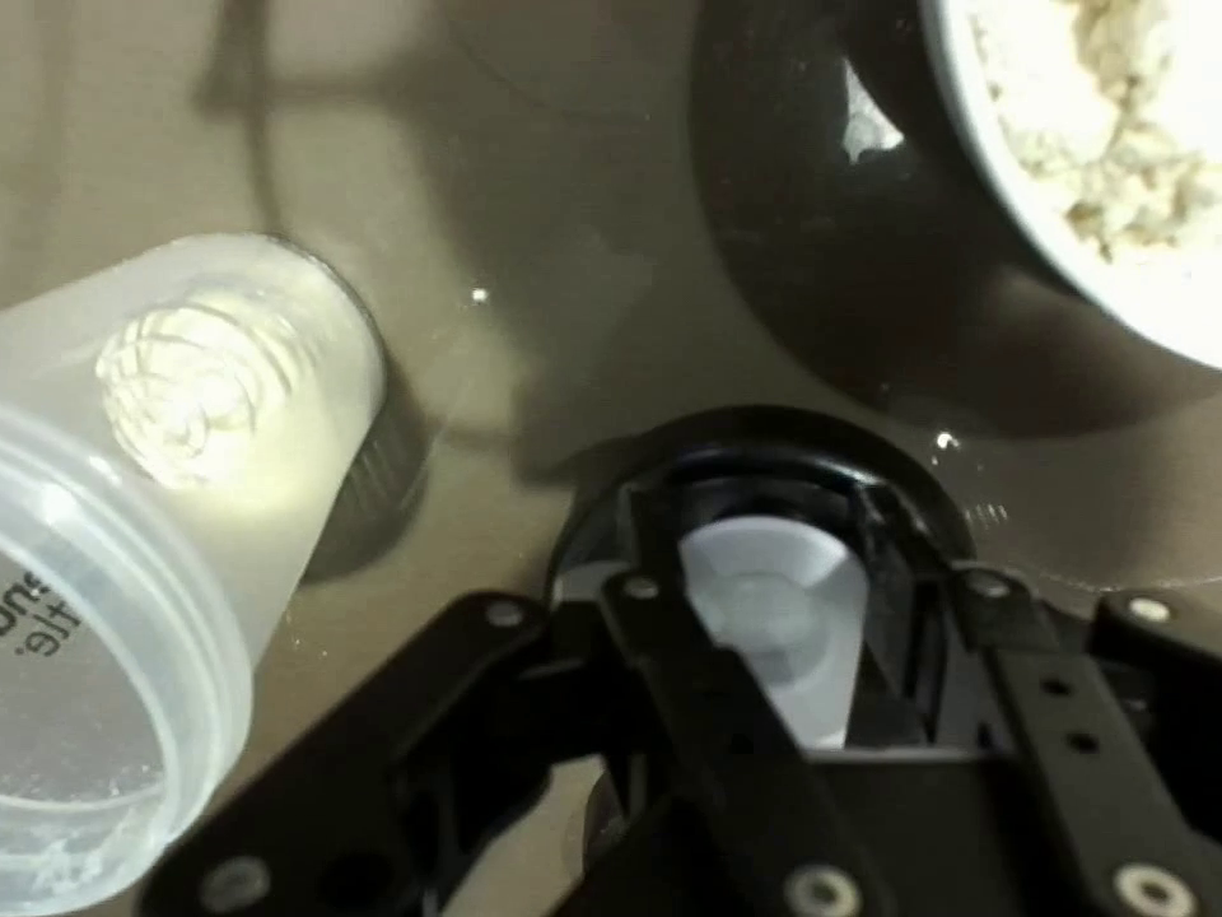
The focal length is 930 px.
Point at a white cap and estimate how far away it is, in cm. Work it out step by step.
Pixel: (777, 637)
Opposite edges: (720, 521), (854, 683)
Size in the image = √((854 - 720)² + (683 - 521)²) = 210 px
Actual size ≈ 4.0 cm
Distance = focal length · actual size / size in the image = 930 · 4.0 / 210 = 17.7 cm
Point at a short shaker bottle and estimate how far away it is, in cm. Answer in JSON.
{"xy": [138, 535], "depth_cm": 13.2}
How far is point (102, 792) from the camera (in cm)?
16.7
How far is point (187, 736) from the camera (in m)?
0.135
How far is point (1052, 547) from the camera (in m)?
0.266
